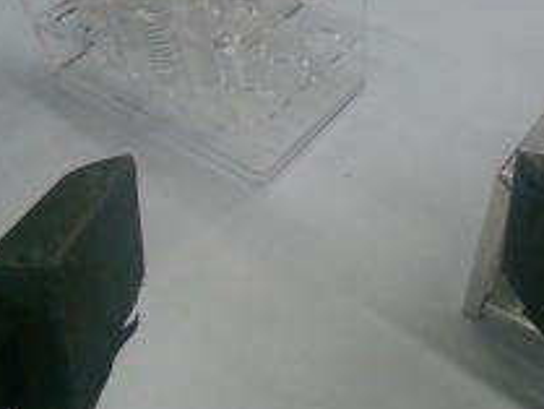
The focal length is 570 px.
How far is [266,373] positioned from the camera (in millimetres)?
193

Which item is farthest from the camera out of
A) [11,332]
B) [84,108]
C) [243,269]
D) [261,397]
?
[84,108]

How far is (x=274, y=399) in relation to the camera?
0.614 feet

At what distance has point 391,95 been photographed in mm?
274

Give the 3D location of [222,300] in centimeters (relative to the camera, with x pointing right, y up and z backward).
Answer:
(-1.8, -3.6, -21.3)

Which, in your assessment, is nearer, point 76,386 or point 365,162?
point 76,386

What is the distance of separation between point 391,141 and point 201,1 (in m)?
0.103

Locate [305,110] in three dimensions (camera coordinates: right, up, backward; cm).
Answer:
(1.6, 4.4, -26.6)

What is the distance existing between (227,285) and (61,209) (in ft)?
0.454

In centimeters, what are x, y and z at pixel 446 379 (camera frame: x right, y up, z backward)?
(5.7, -5.7, -18.5)

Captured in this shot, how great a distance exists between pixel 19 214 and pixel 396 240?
16.4cm

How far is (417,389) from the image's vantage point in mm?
184

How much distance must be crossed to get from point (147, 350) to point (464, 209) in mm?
134

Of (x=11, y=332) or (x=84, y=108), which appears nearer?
(x=11, y=332)

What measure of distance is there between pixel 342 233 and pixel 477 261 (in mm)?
63

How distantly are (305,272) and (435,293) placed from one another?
0.159 feet

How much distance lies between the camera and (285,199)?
24.1 cm

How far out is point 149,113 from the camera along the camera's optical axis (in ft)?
0.929

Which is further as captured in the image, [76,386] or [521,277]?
[521,277]

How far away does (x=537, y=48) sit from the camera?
284 millimetres

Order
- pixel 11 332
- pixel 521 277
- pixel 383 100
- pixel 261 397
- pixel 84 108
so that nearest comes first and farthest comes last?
pixel 11 332 → pixel 521 277 → pixel 261 397 → pixel 383 100 → pixel 84 108

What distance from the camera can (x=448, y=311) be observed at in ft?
0.655

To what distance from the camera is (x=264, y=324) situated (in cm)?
20.5
